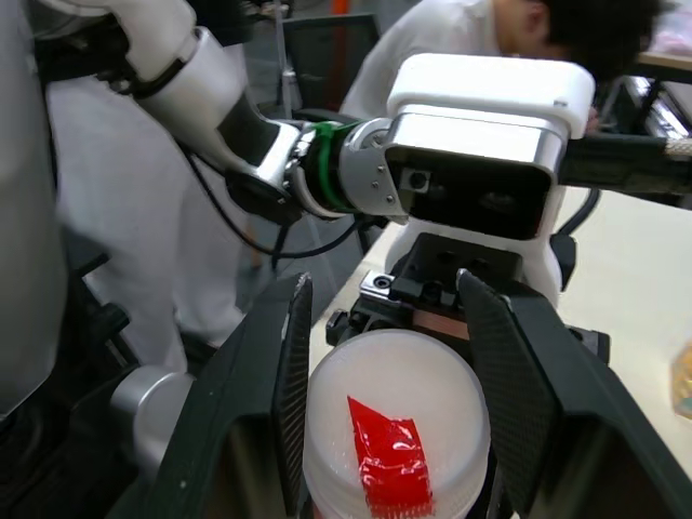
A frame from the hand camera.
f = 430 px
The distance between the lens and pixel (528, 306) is 0.073 m.
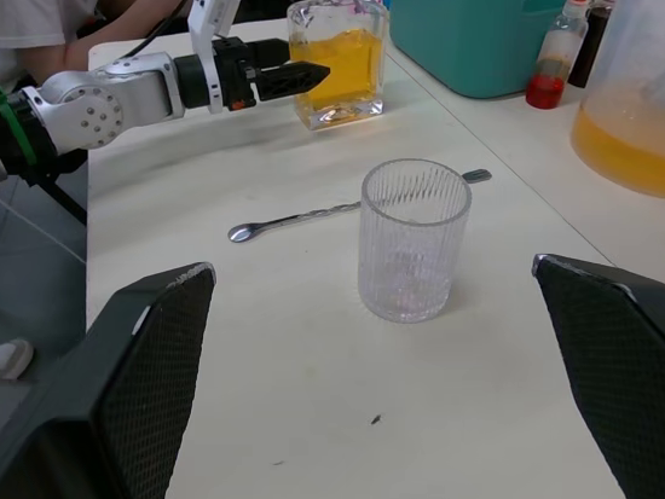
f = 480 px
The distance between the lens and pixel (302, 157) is 0.483 m.
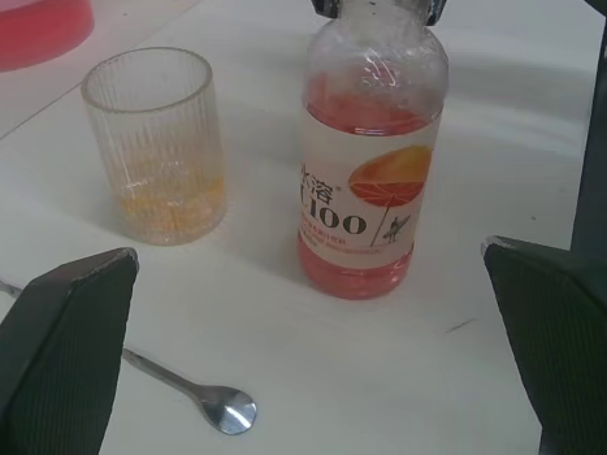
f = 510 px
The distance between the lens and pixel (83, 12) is 0.477 m.
